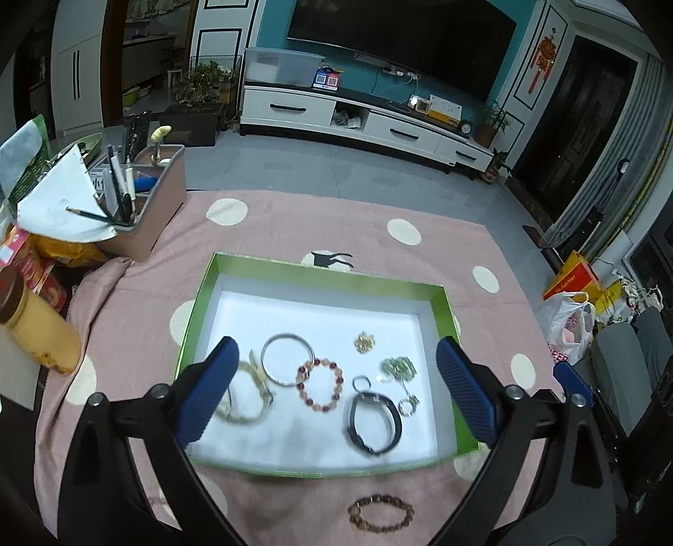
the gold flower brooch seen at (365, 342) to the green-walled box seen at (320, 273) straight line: 0.105 m
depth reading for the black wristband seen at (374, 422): 0.243 m
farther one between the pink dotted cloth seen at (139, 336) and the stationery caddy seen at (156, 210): the stationery caddy
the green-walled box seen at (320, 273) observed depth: 0.279 m
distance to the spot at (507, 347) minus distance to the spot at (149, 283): 0.081 m
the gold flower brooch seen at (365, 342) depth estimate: 0.307 m
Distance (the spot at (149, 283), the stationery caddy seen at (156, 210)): 0.105 m
